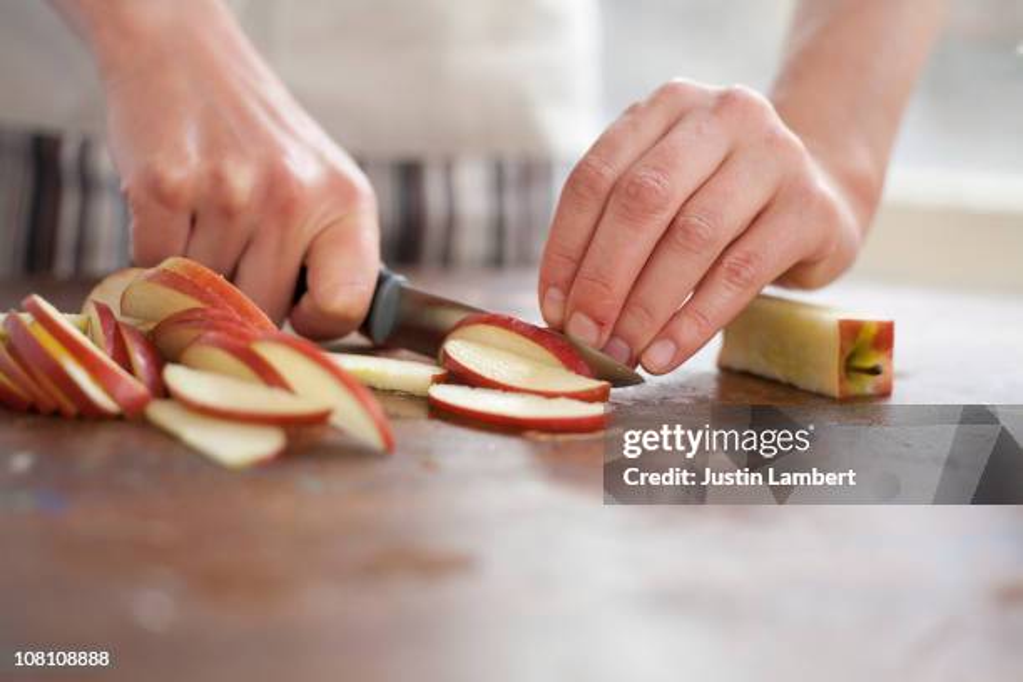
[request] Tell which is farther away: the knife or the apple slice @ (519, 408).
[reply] knife
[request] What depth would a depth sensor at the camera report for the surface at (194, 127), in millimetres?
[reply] 741
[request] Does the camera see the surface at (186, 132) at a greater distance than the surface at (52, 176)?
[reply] no
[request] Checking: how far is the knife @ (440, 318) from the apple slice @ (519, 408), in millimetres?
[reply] 119
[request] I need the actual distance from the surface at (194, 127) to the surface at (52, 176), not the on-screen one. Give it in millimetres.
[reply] 249
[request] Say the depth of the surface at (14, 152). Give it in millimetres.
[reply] 952
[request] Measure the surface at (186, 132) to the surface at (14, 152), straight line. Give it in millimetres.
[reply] 251
